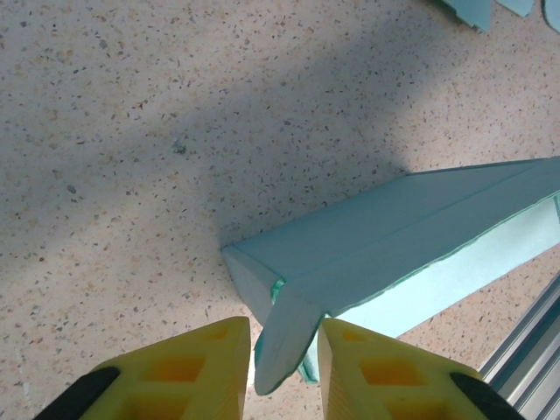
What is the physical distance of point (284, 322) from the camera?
0.379 ft

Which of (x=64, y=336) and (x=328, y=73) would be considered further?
(x=328, y=73)

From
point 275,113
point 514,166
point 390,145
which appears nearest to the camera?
point 514,166

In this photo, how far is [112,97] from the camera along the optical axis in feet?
0.64

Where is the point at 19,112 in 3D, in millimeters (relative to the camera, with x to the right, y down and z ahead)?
(-141, -52, 182)

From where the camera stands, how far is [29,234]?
0.602 ft

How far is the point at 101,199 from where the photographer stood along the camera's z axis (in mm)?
194

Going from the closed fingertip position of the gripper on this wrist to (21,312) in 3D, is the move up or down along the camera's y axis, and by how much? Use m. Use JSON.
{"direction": "down", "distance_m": 0.022}

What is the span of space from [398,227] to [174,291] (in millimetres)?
136

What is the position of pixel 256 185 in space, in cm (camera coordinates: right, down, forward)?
(-1.5, -1.6, 22.3)

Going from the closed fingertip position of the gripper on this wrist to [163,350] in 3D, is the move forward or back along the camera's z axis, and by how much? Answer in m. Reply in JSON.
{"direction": "back", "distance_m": 0.023}

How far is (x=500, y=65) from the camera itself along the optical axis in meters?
0.29

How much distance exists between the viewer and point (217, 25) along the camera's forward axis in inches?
8.46

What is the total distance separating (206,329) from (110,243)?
0.462ft

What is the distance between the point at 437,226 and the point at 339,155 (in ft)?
0.38

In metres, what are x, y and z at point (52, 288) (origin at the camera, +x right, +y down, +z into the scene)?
(-0.126, 0.044, 0.187)

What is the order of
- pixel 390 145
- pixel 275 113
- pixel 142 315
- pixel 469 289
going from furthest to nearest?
pixel 390 145
pixel 275 113
pixel 142 315
pixel 469 289

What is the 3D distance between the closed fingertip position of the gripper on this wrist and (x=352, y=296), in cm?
2.4

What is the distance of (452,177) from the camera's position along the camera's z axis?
0.661 ft

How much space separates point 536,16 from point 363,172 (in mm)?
231

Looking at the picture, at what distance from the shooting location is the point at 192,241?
210 mm

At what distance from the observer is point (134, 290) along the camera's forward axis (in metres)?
0.20

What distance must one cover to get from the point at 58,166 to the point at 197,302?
0.365 ft

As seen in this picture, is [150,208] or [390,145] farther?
[390,145]

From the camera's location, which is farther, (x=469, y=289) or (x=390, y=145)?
(x=390, y=145)

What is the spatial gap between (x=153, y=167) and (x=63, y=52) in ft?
0.26

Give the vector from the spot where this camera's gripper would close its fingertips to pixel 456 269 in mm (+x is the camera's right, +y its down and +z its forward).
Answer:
(74, -9, 52)
